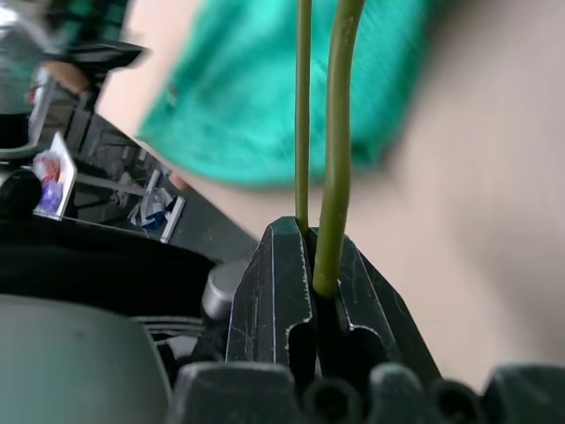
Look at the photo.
- Is the spot at x=508, y=198 nearer to the camera than the spot at x=225, y=267, or the other way round?
(A) the spot at x=225, y=267 (B) the spot at x=508, y=198
- (B) the spot at x=508, y=198
- I need to know: is the spot at x=375, y=35 nearer the camera than the spot at x=385, y=299 is?
(A) No (B) Yes
- (A) No
- At what distance from the camera does the spot at x=408, y=111 appear?
(A) 0.093 m (B) 0.184 m (C) 0.047 m (D) 0.365 m
- (B) 0.184 m
- Is the spot at x=233, y=79 more in the foreground than the spot at x=493, y=359?
(A) Yes (B) No
- (B) No
- I need the actual distance from the spot at x=408, y=111 to the spot at x=508, y=198, not the on-screen one.
(A) 0.093 m (B) 0.066 m
- (B) 0.066 m
- Between the spot at x=233, y=79 and the spot at x=225, y=267, how far is it?
(A) 0.280 m (B) 0.581 m
- (A) 0.280 m
